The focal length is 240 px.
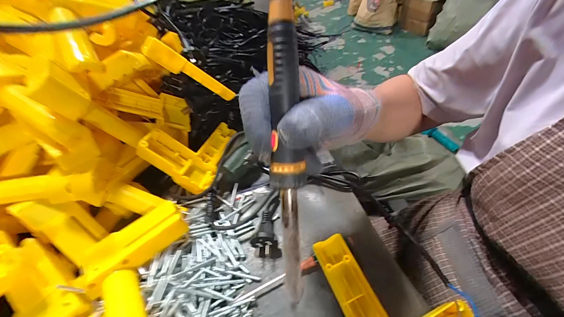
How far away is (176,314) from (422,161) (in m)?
0.987

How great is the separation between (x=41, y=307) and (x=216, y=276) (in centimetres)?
17.8

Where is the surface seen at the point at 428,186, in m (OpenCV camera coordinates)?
(0.602, 0.113, 0.976)

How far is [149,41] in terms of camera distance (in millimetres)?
313

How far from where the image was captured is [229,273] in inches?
10.92

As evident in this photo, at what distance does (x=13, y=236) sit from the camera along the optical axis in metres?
0.296

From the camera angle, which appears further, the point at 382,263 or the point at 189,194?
the point at 189,194

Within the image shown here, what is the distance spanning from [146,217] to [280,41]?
0.261 meters

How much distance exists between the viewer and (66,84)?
0.255 m

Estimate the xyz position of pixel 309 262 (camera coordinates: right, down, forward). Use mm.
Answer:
(32, 118, 270)

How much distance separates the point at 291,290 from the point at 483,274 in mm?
258

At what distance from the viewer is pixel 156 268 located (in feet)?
0.865

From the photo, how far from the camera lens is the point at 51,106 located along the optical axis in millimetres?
248

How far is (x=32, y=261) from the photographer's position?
0.265 m

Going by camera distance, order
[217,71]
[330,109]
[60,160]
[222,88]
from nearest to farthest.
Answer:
[330,109], [60,160], [222,88], [217,71]

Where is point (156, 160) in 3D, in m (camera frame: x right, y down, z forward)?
(-0.180, 0.003, 0.341)

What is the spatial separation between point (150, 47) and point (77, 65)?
0.084 meters

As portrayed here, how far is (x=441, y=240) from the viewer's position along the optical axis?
0.336m

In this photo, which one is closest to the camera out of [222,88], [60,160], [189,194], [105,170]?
[60,160]

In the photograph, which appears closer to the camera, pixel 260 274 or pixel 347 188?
pixel 260 274

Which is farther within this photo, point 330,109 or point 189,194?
point 189,194

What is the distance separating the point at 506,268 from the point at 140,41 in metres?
0.595

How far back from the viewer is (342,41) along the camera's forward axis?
7.455ft
